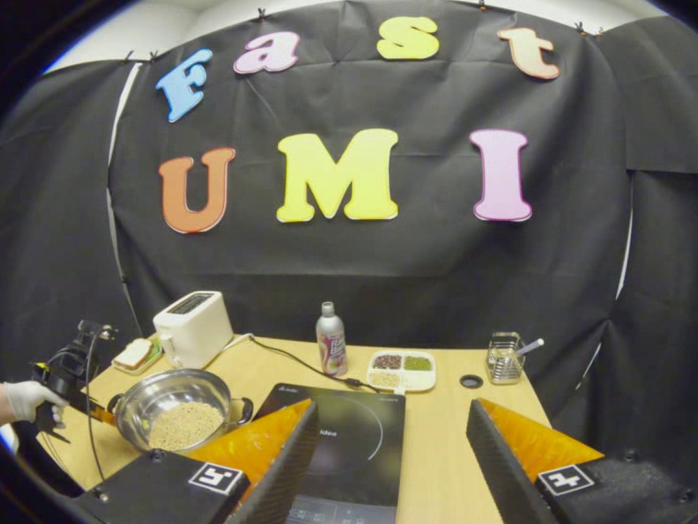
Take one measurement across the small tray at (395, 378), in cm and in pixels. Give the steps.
True size ≈ 15.5 cm
Edge pixels: (367, 371), (435, 371)
Size in pixels = 435 - 367 = 68 px
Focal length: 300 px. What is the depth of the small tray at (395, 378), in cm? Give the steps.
Depth = focal length × true size / size in pixels = 300 × 15.5 / 68 = 68.4 cm
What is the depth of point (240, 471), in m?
0.07
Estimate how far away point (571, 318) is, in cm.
77.3
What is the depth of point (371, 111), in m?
0.68
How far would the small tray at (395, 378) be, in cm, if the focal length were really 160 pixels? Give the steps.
Depth = focal length × true size / size in pixels = 160 × 15.5 / 68 = 36.5 cm
